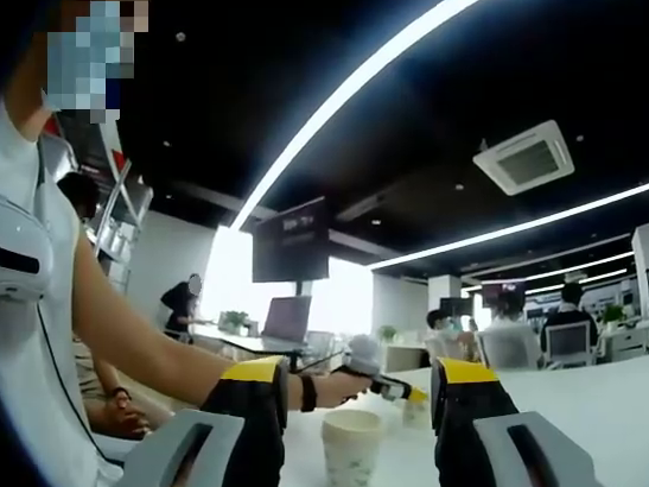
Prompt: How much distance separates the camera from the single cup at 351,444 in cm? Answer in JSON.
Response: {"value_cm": 20}

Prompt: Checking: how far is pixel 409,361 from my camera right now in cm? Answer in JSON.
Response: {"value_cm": 392}

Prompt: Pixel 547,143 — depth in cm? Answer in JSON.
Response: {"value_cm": 154}

